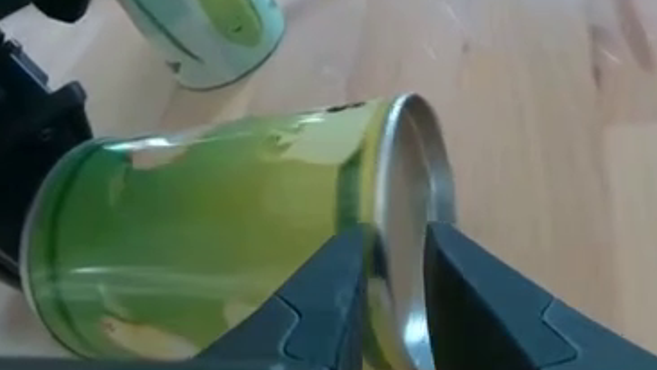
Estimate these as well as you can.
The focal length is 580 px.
> So is the spot at [582, 223] further from the camera than 7.1 cm, would you say? Return a boolean.
true
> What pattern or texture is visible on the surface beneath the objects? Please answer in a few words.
Light wood grain
> I need the depth offset of the spot at [415, 56] relative to the green can at [209, 241], please. [centimetres] Number only.
12.1
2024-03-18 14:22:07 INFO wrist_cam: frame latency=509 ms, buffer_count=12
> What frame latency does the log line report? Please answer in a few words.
509 ms
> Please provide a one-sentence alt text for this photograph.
A dark gripper is positioned at the end of a can lying on its side on a pale surface.
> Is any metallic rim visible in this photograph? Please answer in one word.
Yes
> What's the as-the-crow-flies distance from the green can at [209, 241] to the spot at [171, 184], in centimetres? Number only.
1.8
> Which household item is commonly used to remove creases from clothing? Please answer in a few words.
A clothes iron
